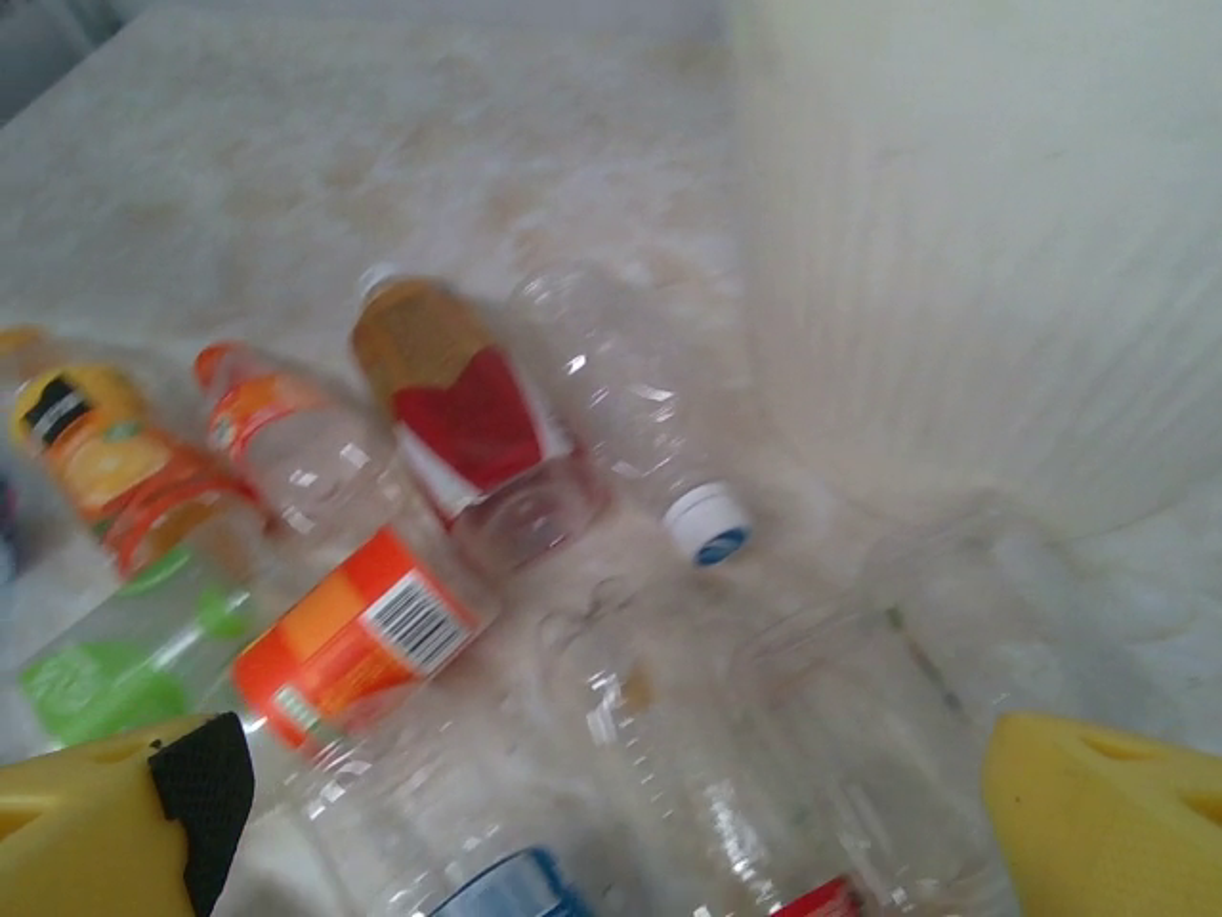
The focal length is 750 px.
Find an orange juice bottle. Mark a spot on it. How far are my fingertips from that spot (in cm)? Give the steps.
Where the fingertips would meet: pixel (616, 750), depth: about 9.3 cm
Orange juice bottle: pixel (138, 486), depth: about 31.6 cm
Ahead = object depth - fingertip depth = 31.6 - 9.3 = 22.3 cm
Right of the fingertips: about -20.1 cm
Down from the fingertips: about -2.7 cm
Straight-line distance = sqrt(ahead^2 + right^2 + down^2) = sqrt(22.3^2 + (-20.1)^2 + (-2.7)^2) = 30.1 cm
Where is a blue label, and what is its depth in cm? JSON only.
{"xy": [524, 887], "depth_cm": 22.2}
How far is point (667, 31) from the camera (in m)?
0.570
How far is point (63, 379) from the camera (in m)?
0.358
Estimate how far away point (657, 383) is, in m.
0.319
